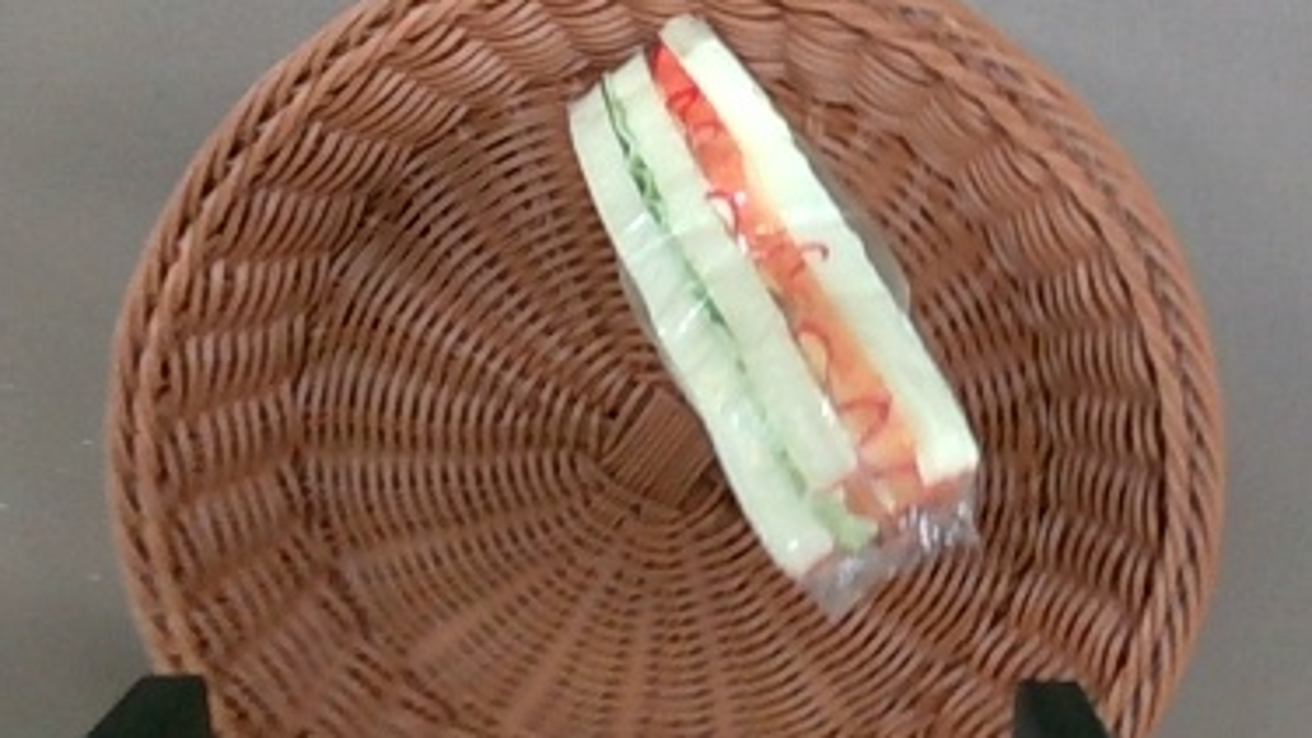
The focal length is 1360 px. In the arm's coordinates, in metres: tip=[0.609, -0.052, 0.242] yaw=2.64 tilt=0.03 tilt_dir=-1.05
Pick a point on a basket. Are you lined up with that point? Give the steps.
Basket: pixel (530, 694)
Where the gripper would land: (682, 410)
Error right in the picture ≈ -0.053 m
Error up in the picture ≈ -0.112 m
Picture right, in the arm's axes = (cos(yaw), sin(yaw)) = (cos(2.64), sin(2.64)) = (-0.877, 0.481)
Picture up, in the arm's axes = (-sin(yaw), cos(yaw)) = (-0.481, -0.877)
Move = error right × picture right + error up × picture up = -0.053 × (-0.877, 0.481) + (-0.112) × (-0.481, -0.877) = (0.100, 0.073) m
Goal = tip + move = (0.609, -0.052) + (0.100, 0.073) = (0.709, 0.021) m
Length of the move = √(0.100² + 0.073²) = 0.124 m
Lined up (within 0.02 m)? 0.124 ≥ 0.02, so no
